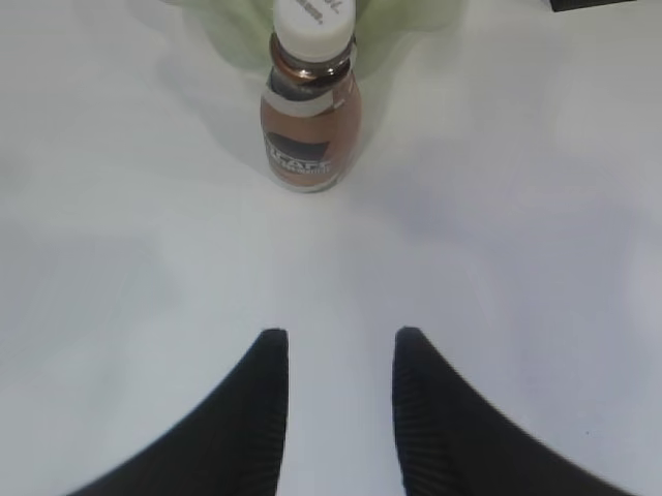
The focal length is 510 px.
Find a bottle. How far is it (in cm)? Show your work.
Pixel: (311, 98)
Edge pixels: (263, 96), (359, 96)
Apparent size = 359 − 263 = 96 px
Physical size ≈ 4.9 cm
Distance = focal length × physical size ÷ apparent size = 510 × 4.9 ÷ 96 = 26.0 cm
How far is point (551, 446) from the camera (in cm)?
32.3
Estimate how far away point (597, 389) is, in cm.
33.2
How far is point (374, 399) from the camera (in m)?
0.32
